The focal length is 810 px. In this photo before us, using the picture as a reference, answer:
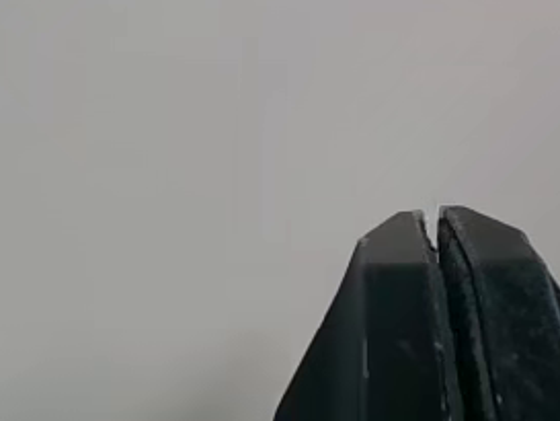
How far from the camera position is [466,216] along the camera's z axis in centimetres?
8.4

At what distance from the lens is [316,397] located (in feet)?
0.217

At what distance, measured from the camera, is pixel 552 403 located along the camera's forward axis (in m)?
0.061

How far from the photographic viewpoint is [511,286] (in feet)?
0.236

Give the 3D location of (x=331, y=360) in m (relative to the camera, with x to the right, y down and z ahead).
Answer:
(0.004, 0.013, 0.069)

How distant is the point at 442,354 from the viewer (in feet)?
0.217

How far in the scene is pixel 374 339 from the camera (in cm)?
6.8

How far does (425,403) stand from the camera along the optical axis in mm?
62

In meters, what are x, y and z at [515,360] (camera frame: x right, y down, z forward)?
(0.019, 0.012, 0.065)

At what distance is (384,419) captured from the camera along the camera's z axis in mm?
61

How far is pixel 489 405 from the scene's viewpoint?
6.2 centimetres
